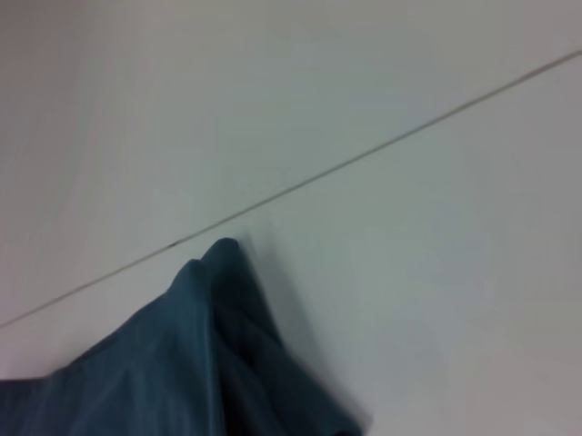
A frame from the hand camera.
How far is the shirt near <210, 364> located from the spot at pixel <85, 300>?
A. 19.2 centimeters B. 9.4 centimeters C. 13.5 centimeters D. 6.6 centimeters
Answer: A
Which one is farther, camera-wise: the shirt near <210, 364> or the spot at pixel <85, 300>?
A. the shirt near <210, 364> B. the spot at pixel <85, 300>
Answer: B
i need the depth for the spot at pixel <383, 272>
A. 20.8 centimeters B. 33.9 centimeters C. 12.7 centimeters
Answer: B
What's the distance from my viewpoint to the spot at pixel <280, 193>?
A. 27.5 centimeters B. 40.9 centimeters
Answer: B
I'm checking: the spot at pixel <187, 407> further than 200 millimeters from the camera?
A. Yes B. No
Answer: A
